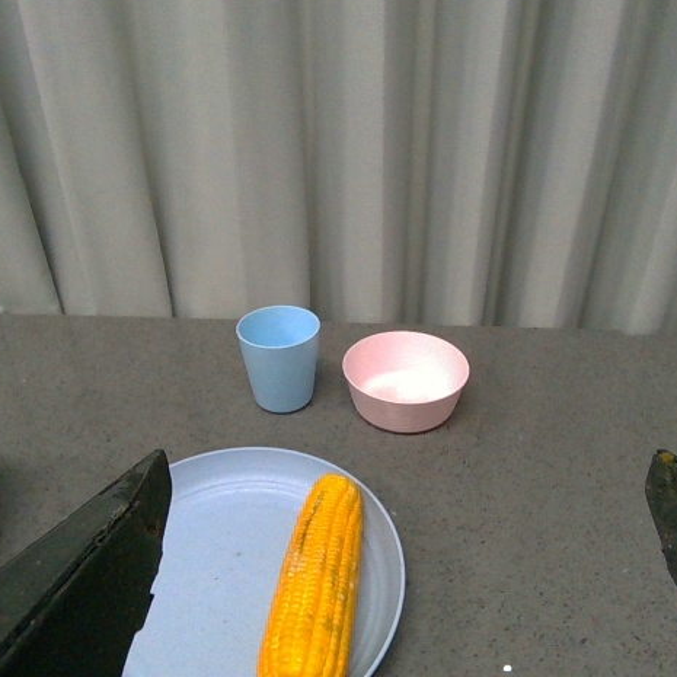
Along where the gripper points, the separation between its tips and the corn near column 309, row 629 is 11.6 cm.
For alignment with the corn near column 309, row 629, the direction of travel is left.
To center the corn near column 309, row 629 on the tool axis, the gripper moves 3.1 cm to the left and 22.8 cm down.
